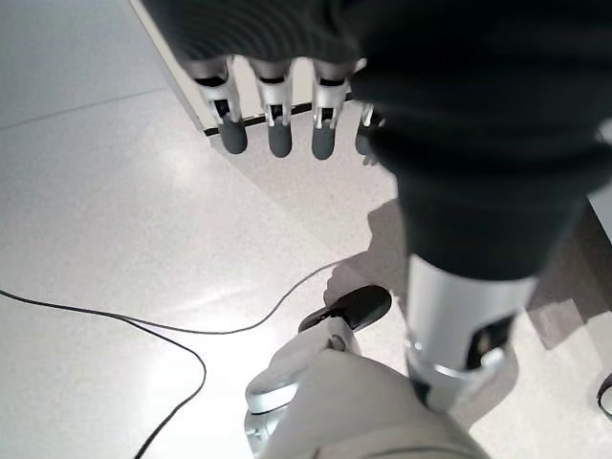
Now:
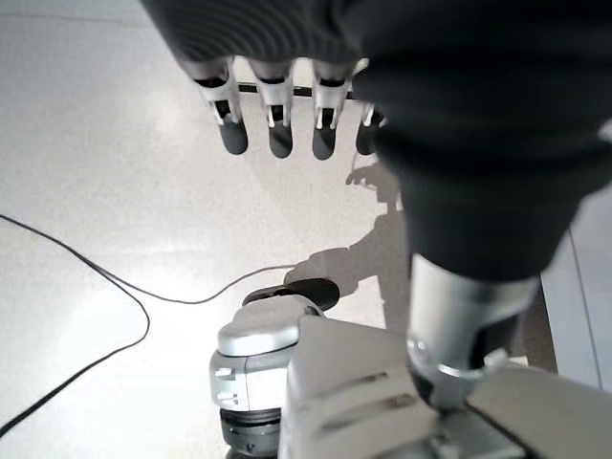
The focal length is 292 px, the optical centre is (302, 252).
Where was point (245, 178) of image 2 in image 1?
[266, 208]
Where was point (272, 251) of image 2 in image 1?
[311, 273]
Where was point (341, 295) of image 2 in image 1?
[394, 297]
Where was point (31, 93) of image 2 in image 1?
[58, 188]
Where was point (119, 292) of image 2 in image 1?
[179, 349]
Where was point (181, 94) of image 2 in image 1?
[187, 147]
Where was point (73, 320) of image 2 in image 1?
[148, 387]
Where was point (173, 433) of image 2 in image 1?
out of view
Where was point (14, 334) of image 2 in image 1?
[101, 412]
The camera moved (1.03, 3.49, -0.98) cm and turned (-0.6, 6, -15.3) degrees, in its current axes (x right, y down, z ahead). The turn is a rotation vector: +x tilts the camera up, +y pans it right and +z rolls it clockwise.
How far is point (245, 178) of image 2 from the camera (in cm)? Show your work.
In image 1: (266, 208)
Lens distortion: small
Corrected for the turn = (266, 208) rotated by (0.6, -6, 15.3) degrees = (248, 192)
Shift in y = 192 - 178 = 14 px
Pixels from centre = 192 - 252 = -60 px
Depth = (focal length · move down - pixels from centre · move ahead) / shift = (292 · 3.49 - (-60) · (-0.98)) / 14 = (1019.08 - 58.8) / 14 = 960.28 / 14 = 68.6 cm
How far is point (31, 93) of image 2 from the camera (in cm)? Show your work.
In image 1: (58, 188)
Lens distortion: small
Corrected for the turn = (58, 188) rotated by (0.6, -6, 15.3) degrees = (30, 106)
Shift in y = 106 - 93 = 13 px
Pixels from centre = 106 - 252 = -146 px
Depth = (focal length · move down - pixels from centre · move ahead) / shift = (292 · 3.49 - (-146) · (-0.98)) / 13 = (1019.08 - 143.08) / 13 = 876 / 13 = 67.4 cm
